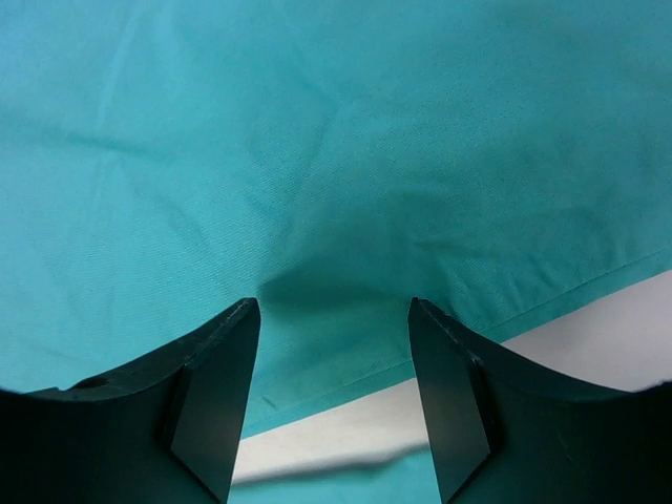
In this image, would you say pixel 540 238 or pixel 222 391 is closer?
pixel 222 391

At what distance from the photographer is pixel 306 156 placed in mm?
140

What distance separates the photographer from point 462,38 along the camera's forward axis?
4.78 inches

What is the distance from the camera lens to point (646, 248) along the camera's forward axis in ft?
0.431

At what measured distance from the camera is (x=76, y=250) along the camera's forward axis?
169 mm

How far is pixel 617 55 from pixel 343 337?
126 millimetres

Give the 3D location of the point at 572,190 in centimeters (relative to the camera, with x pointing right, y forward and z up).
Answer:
(7.7, 13.0, 1.9)

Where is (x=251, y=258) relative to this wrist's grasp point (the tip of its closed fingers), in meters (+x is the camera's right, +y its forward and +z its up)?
(-0.030, 0.006, 0.018)

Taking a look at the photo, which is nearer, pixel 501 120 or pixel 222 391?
pixel 222 391

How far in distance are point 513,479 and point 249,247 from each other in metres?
0.114

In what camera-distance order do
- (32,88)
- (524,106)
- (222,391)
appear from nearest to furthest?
1. (222,391)
2. (524,106)
3. (32,88)

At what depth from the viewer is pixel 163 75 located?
0.461 ft

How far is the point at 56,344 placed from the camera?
7.34 inches

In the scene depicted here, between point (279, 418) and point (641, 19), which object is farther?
point (279, 418)

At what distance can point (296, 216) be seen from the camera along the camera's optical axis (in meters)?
0.148

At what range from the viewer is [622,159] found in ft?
0.411

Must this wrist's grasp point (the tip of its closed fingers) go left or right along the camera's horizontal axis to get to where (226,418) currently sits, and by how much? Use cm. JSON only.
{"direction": "left", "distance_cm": 2.8}

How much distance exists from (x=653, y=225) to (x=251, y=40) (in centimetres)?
14.1

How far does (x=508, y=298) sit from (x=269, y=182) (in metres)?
0.093

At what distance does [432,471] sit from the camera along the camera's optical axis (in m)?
0.173

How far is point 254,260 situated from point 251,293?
14 mm

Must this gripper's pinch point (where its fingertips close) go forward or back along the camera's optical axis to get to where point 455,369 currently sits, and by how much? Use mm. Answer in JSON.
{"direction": "back", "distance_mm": 57}

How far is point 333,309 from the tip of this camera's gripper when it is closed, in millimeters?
8

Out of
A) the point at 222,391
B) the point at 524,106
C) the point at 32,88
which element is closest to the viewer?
the point at 222,391

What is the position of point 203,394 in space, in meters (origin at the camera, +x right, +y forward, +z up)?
(-0.029, 0.091, -0.032)

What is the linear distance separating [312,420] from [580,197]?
0.133 metres

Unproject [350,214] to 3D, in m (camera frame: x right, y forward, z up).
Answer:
(0.006, 0.144, 0.012)
